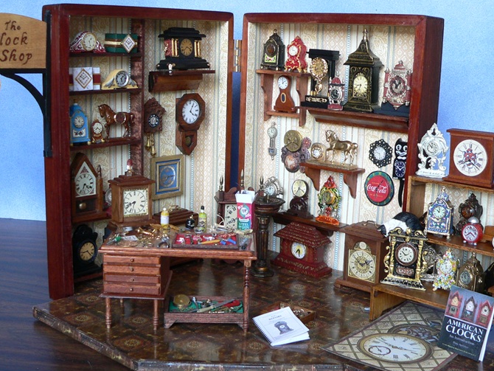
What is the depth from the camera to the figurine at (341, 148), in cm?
64.9
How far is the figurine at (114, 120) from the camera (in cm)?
61.6
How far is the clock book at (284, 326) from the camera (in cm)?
54.2
